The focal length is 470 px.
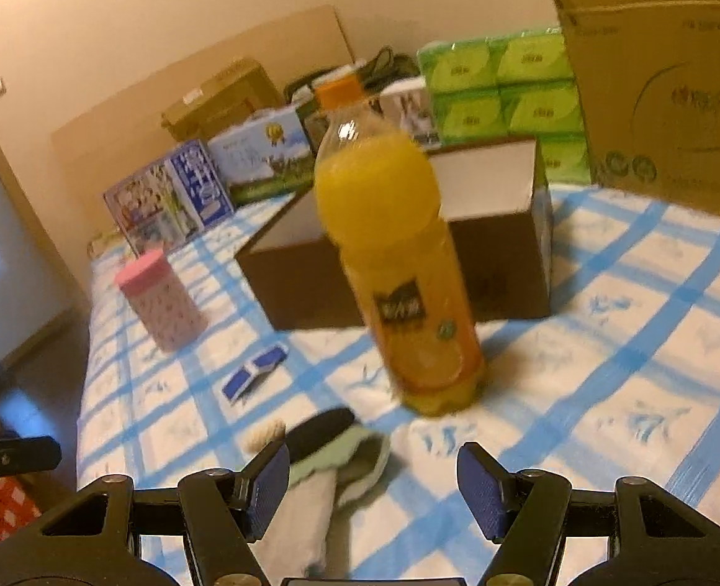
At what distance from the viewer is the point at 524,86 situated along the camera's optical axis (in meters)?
0.633

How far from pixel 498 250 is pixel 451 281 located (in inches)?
3.73

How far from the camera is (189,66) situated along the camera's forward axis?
1.645m

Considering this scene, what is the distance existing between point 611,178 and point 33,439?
0.725 meters

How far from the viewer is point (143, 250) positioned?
105.5 cm

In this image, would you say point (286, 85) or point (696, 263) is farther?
point (286, 85)

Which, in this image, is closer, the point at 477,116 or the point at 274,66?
the point at 477,116

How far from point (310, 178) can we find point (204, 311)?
485 millimetres

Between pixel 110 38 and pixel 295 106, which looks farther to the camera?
pixel 110 38

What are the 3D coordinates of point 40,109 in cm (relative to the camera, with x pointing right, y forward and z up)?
(-128.6, 144.2, 77.4)

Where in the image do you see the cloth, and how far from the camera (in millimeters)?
[350,458], 336 millimeters

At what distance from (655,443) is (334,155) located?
303 millimetres

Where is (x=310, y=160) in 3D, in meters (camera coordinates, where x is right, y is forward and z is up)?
(-0.117, 1.056, 0.311)

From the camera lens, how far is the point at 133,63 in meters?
1.574

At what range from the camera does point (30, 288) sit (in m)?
2.480

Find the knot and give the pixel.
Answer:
(263, 436)

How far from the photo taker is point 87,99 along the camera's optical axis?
153.1 centimetres

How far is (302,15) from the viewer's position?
1.802 meters

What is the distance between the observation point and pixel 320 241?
47.1 centimetres
